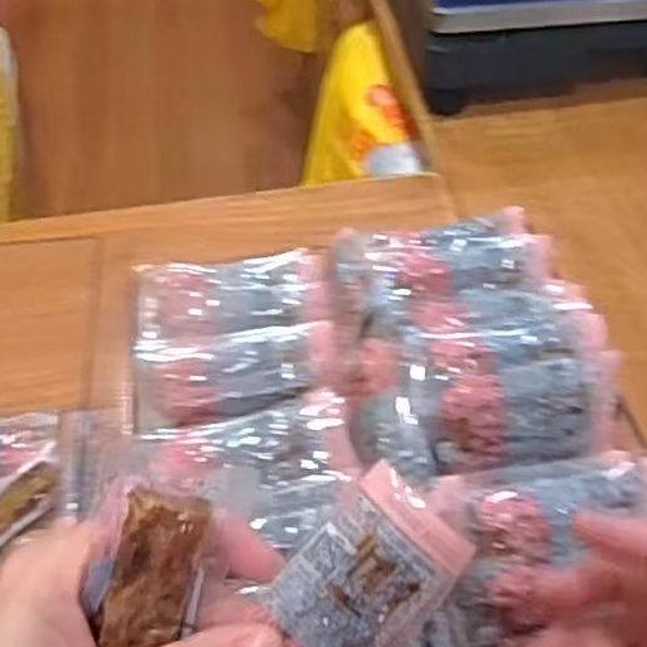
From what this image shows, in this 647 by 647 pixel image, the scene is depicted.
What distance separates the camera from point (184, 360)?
0.383m

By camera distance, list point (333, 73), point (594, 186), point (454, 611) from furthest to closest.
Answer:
point (333, 73) > point (594, 186) > point (454, 611)

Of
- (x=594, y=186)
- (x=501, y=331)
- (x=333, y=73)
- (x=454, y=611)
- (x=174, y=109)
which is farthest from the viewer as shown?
(x=174, y=109)

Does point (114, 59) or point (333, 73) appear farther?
point (114, 59)

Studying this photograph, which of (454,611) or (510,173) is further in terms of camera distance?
(510,173)

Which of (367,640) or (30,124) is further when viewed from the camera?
(30,124)

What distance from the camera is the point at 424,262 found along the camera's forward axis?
0.430 metres

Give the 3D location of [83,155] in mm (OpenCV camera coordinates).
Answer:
(-563, -394, 2047)

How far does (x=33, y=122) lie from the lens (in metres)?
2.140

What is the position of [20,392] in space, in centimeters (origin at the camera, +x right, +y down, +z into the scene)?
(-21.2, 4.9, 60.5)

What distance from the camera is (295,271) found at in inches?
16.99

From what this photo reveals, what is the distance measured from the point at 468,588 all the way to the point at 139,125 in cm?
192.0

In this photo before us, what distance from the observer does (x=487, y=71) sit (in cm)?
78.4

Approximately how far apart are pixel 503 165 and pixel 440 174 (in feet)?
0.185

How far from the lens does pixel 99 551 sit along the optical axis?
243mm

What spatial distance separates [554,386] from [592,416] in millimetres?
24

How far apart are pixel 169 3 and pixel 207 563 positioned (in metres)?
2.341

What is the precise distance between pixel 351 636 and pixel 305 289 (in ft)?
0.667

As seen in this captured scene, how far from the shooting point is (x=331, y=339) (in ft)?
1.277

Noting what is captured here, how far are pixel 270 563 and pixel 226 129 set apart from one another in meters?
1.851

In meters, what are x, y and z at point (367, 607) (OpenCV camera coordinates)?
(0.013, 0.083, 0.246)

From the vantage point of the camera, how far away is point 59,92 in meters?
2.226

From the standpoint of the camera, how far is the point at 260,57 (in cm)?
213.9
